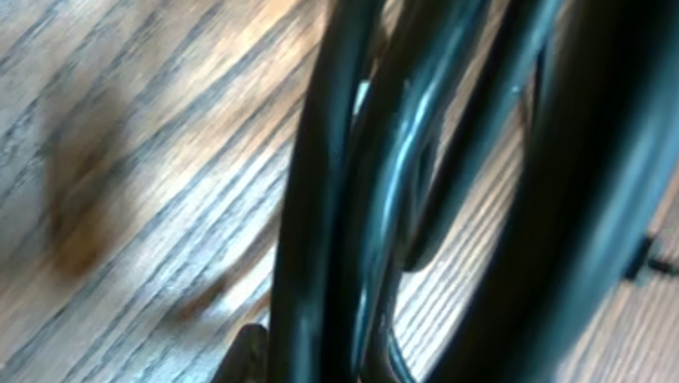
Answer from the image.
Along the camera's viewing axis, the point at <314, 267> is 0.08 m out.
The range from the camera to the point at <2, 171> is 0.10 m.
The picture puts the point at <639, 276> at a depth of 0.23 m.
In camera coordinates, the point at <57, 146> has a depth of 0.10 m.
The point at <242, 207> lies at roughly 0.13 m from the camera.
